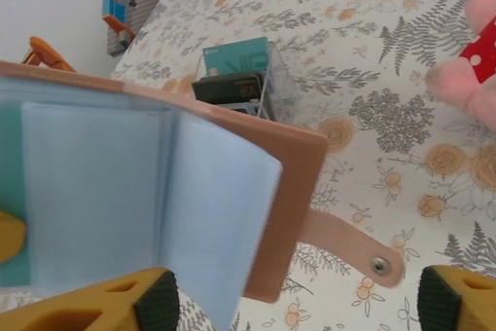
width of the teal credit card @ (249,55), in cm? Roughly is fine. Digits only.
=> 3
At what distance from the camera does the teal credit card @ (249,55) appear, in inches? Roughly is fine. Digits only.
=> 15
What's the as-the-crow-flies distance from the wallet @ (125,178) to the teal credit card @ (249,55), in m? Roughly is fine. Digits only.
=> 0.24
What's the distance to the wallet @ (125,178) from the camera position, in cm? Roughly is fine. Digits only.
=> 18
